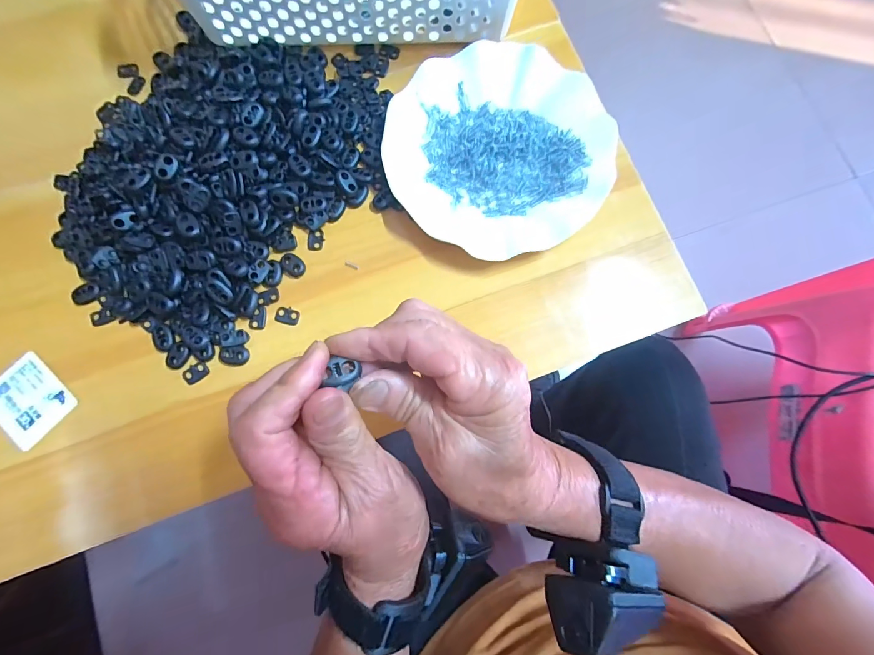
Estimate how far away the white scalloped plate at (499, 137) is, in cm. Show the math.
Endpoints: (380, 150), (617, 150)
Physical size ≈ 19.5 cm
Size in pixels = 617 - 380 = 237 px
Focal length ≈ 390 px
Depth = focal length × physical size / size in pixels = 390 × 19.5 / 237 = 32.1 cm
